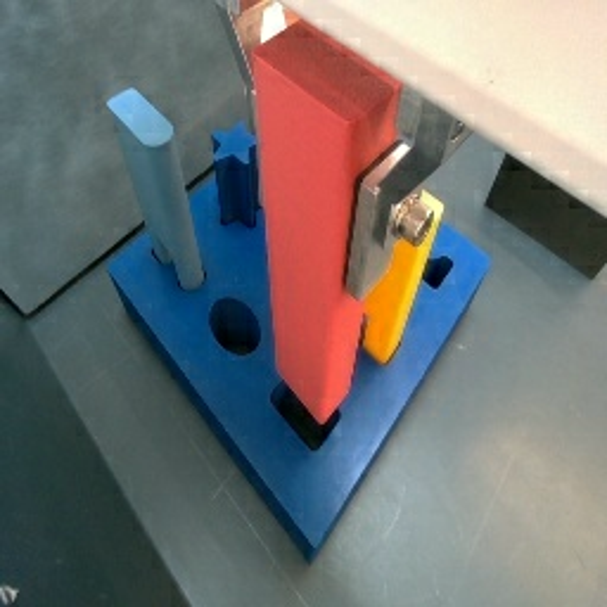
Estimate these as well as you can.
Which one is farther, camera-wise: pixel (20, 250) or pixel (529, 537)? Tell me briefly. Pixel (20, 250) is further.
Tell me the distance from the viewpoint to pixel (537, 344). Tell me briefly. That's 335 millimeters.
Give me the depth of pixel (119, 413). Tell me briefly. Maybe 297 millimeters.
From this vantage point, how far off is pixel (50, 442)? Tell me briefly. The camera is 238 millimeters from pixel (50, 442).
